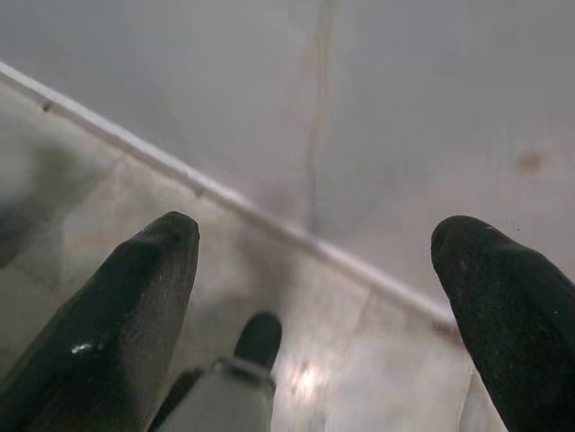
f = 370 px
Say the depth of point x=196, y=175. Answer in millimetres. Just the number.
591
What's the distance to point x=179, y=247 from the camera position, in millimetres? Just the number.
81
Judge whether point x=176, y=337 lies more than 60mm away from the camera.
Yes
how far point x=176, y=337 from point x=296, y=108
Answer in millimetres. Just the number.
242
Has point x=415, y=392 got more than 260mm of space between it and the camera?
Yes
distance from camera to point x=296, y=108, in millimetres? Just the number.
299
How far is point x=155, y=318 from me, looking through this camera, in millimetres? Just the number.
72
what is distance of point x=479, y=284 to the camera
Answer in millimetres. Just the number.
77
